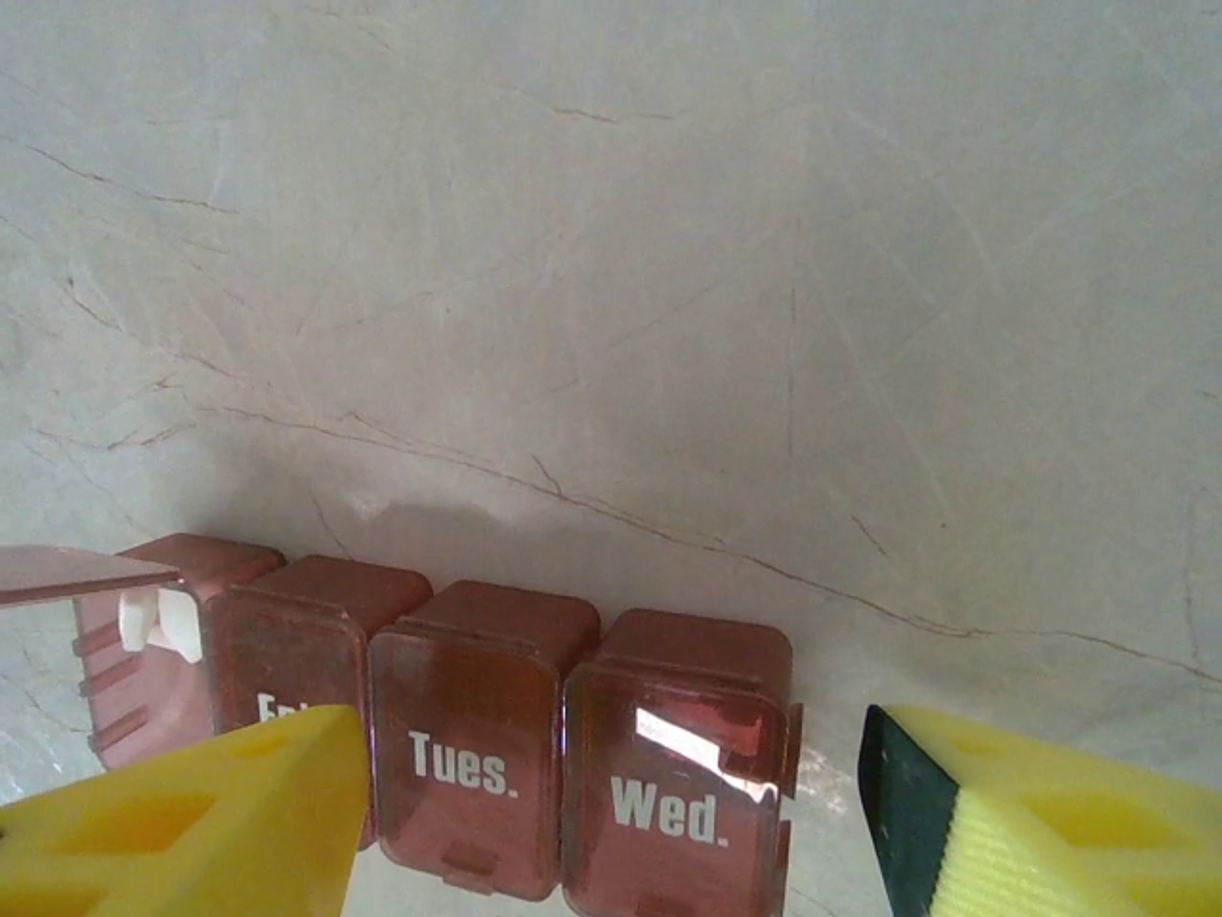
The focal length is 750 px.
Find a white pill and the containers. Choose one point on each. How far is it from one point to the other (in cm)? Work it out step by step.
White pill: at (153, 623), depth ~ 11.8 cm
Containers: at (497, 736), depth ~ 9.9 cm
Gap across the image ~ 5.8 cm
Depth gap = 11.8 - 9.9 = 1.9 cm
Distance = sqrt(gap across the image**2 + depth gap**2) = sqrt(5.8**2 + 1.9**2) = 6.1 cm
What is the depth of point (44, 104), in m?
0.126
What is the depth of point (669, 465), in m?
0.108
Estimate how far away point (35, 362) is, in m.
0.140
